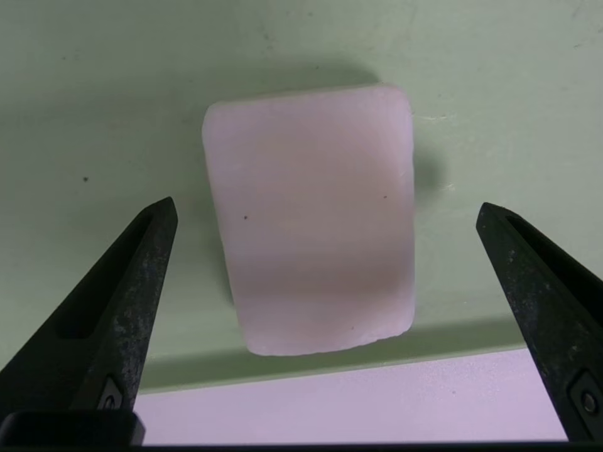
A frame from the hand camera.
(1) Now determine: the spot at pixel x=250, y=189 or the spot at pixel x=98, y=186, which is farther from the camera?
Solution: the spot at pixel x=98, y=186
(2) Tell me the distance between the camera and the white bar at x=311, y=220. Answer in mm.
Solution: 119 mm
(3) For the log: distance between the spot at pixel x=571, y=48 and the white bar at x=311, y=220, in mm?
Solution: 103 mm
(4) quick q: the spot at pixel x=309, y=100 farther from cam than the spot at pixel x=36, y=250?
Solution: no
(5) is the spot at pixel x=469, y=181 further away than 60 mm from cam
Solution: yes
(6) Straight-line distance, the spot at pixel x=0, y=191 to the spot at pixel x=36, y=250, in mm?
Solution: 24 mm
